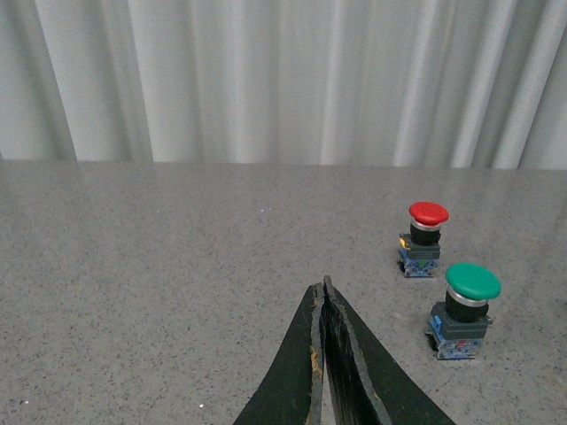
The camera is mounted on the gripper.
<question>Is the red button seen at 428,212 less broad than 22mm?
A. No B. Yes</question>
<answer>A</answer>
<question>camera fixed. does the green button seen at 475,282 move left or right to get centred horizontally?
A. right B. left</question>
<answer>B</answer>
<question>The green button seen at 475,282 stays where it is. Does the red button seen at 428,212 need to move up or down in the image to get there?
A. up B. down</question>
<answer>B</answer>
